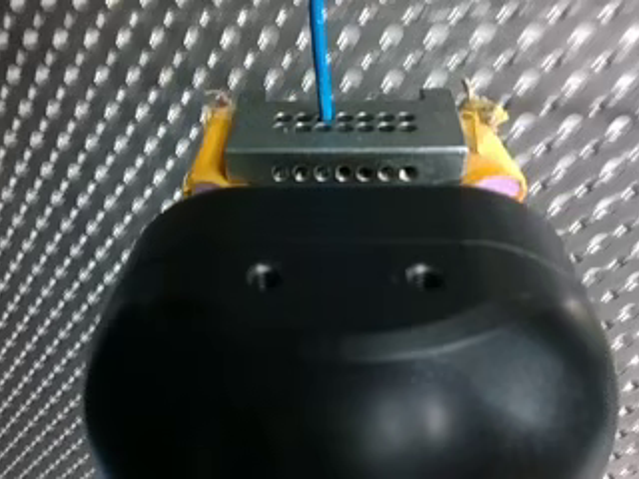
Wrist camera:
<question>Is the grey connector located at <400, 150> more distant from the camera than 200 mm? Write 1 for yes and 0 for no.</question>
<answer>0</answer>
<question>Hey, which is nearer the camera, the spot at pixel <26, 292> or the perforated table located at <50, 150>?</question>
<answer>perforated table located at <50, 150></answer>
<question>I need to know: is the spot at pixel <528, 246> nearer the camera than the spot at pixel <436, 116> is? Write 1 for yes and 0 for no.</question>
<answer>1</answer>
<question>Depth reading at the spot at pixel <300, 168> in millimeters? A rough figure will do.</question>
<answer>119</answer>
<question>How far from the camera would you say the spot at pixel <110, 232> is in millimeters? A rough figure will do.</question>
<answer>391</answer>
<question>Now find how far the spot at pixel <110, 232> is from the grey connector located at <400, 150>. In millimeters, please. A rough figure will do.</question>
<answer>314</answer>
